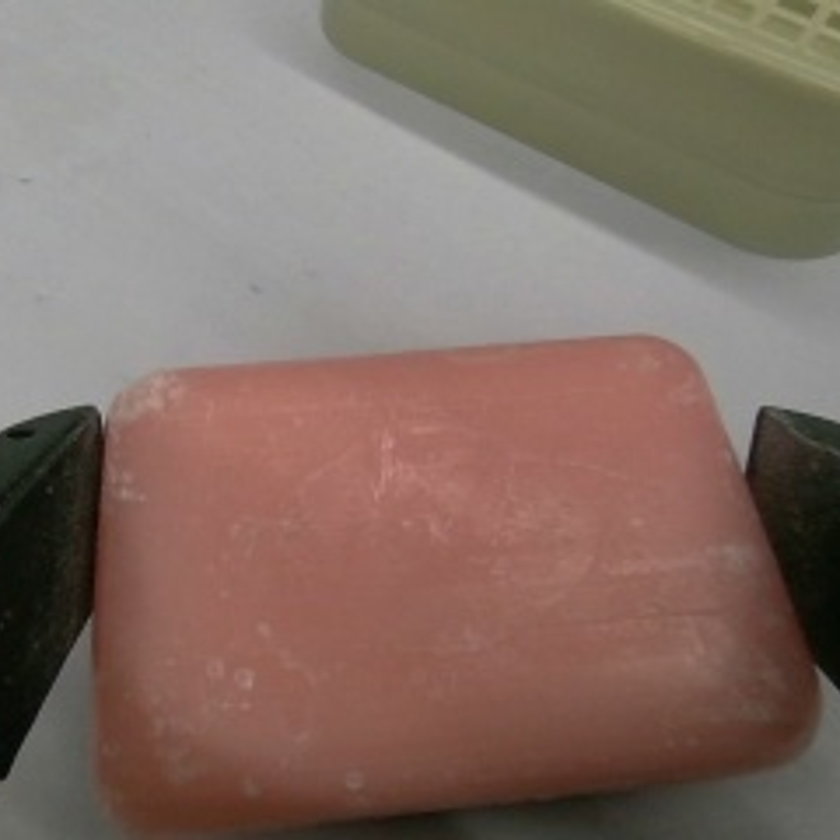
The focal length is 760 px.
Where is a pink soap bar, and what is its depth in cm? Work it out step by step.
Position in the image: (446, 610)
Opposite edges: (94, 608), (771, 556)
Apparent span = √((771 − 94)² + (608 − 556)²) = 679 px
Real span ≈ 6.7 cm
Depth = focal length × real span ÷ apparent span = 760 × 6.7 ÷ 679 = 7.5 cm
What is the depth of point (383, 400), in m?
0.081
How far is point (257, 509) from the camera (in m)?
0.076
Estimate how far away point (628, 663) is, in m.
0.069
